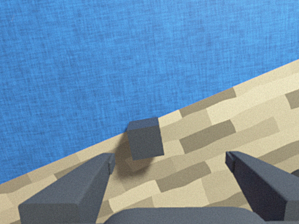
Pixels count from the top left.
nearer of the point at (99,9) and the point at (4,163)	point at (99,9)
farther item, the point at (198,179) vs the block at (145,139)	point at (198,179)
camera-to-point at (151,45) distance (centimetres)	28.8
the point at (66,90) / the point at (4,163) distance (centimetres)	14.9
